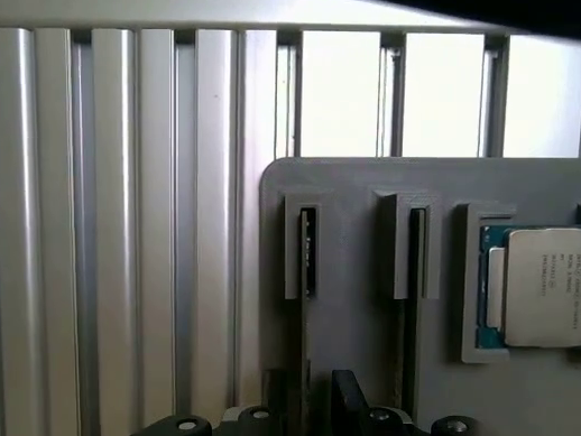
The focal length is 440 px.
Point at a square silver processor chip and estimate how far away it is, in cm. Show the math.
Location: (560, 268)
Endpoints: (556, 346), (561, 229)
Size in pixels = √((561 − 556)² + (346 − 229)²) = 117 px
Physical size ≈ 4.2 cm
Distance from the camera = focal length × physical size ÷ size in pixels = 440 × 4.2 ÷ 117 = 15.8 cm
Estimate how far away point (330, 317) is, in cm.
17.1
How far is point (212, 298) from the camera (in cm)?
17.8
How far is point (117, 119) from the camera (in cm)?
17.3
